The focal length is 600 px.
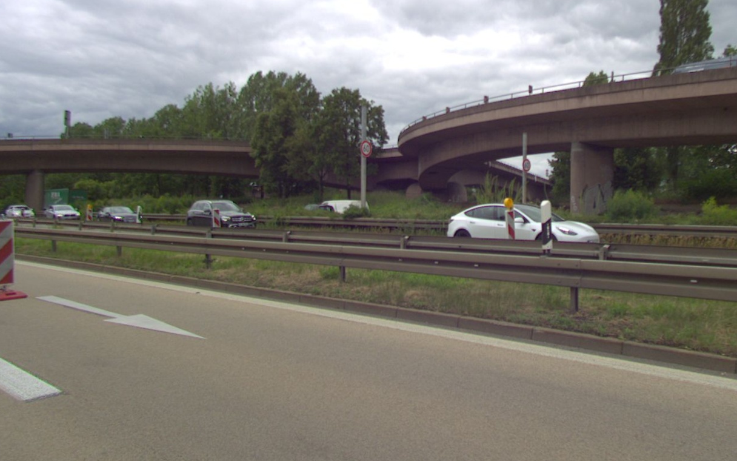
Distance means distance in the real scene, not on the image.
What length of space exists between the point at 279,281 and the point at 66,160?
72.0 m

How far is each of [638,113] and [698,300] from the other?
29.4m

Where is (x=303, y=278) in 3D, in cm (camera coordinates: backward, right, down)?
(-1034, -107, 77)

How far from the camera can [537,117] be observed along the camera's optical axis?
125ft

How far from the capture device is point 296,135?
216 feet

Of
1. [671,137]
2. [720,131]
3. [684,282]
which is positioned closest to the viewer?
[684,282]

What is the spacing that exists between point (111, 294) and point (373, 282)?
4.56 metres

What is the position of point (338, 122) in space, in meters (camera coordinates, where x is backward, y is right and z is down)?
(-55.62, -2.66, -9.67)

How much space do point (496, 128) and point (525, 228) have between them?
29247 millimetres

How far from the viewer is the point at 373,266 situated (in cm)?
888

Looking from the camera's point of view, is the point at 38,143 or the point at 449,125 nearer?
the point at 449,125

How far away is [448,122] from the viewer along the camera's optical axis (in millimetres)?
46584

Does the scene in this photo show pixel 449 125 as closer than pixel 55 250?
No

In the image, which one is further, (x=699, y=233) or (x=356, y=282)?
(x=699, y=233)

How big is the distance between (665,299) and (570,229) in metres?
9.42

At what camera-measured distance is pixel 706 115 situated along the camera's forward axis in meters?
29.4

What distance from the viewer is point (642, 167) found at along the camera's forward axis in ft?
169

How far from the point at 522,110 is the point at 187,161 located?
161 ft

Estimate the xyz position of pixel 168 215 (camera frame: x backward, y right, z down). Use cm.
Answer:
(-4390, -1396, -112)

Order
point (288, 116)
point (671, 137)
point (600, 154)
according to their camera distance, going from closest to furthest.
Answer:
1. point (671, 137)
2. point (600, 154)
3. point (288, 116)

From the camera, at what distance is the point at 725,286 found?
543 cm

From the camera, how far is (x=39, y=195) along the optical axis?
242 ft

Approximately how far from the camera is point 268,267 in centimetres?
1176
